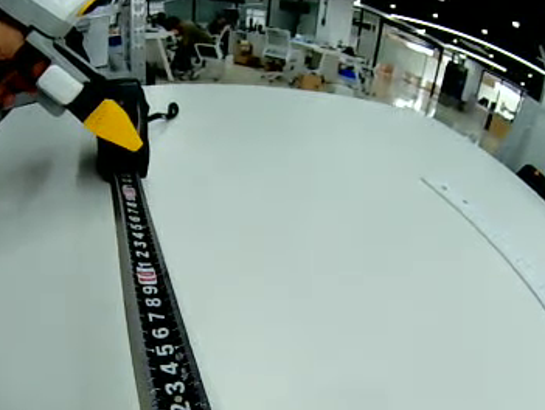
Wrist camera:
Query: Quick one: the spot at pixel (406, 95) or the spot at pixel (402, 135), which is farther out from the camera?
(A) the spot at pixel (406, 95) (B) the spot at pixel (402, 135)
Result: (A)
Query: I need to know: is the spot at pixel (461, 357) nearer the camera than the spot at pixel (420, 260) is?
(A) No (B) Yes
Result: (B)
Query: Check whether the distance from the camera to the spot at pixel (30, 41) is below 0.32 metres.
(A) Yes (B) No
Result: (A)
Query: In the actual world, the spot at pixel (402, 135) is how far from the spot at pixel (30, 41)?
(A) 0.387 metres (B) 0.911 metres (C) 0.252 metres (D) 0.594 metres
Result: (D)
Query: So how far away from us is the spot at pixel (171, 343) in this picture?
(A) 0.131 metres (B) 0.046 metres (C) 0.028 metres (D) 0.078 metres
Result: (A)
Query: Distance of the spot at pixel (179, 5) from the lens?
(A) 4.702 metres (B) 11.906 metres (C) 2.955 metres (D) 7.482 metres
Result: (A)
